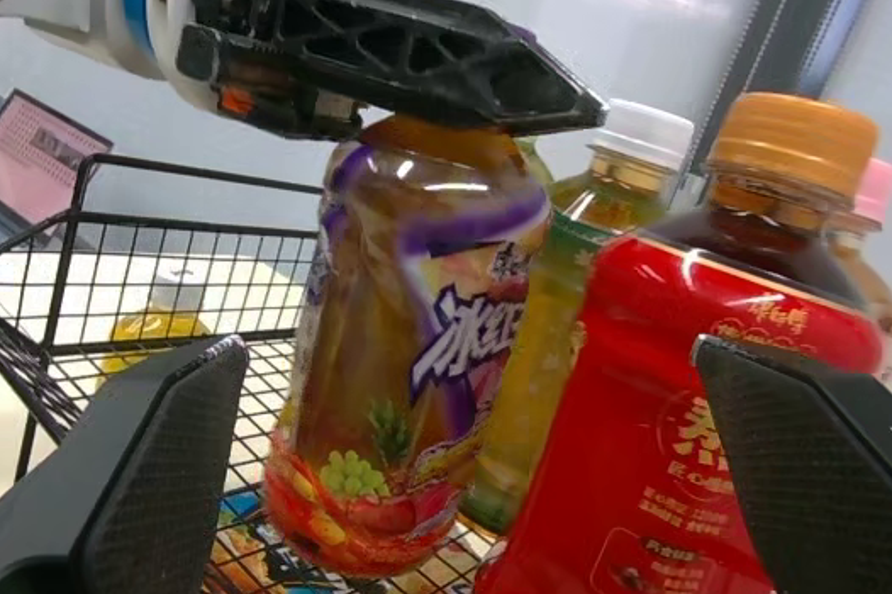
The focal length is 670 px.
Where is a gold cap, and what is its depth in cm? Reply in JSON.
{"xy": [796, 138], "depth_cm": 14.0}
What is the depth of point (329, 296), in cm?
17.4
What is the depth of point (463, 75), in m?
0.152
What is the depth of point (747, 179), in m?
0.151
